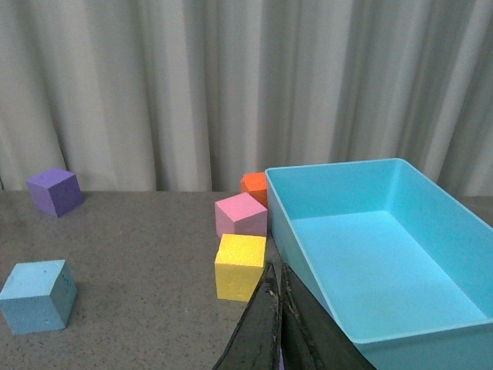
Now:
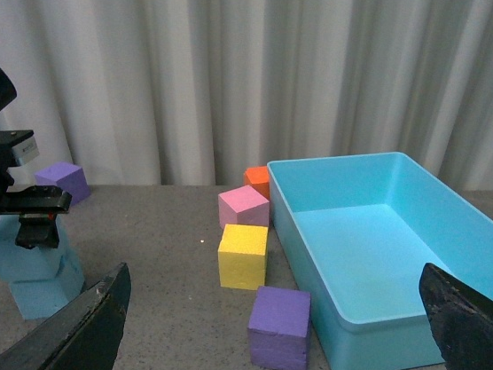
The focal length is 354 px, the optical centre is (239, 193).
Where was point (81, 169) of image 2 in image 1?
[74, 176]
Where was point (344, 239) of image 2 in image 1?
[343, 247]
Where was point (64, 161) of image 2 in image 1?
[57, 167]
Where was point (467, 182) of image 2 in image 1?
[468, 187]
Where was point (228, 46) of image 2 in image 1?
[224, 50]
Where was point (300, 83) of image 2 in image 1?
[298, 88]
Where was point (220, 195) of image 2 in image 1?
[217, 203]
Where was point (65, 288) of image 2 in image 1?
[56, 303]
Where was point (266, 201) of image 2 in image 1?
[264, 209]
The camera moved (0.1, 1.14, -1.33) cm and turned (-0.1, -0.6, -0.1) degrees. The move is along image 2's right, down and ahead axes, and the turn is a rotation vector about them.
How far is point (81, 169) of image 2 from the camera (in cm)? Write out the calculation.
In image 1: (74, 176)
Lens distortion: small
Without the rotation = (74, 176) rotated by (0.1, 0.6, 0.1) degrees = (79, 175)
Shift in y = 175 - 169 = 6 px, too small to triangulate
Depth ≈ 66.6 cm
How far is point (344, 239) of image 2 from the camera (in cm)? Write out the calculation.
In image 1: (343, 247)
Lens distortion: small
Without the rotation = (343, 247) rotated by (0.1, 0.6, 0.1) degrees = (347, 247)
Shift in y = 247 - 239 = 8 px, too small to triangulate
Depth ≈ 56.3 cm
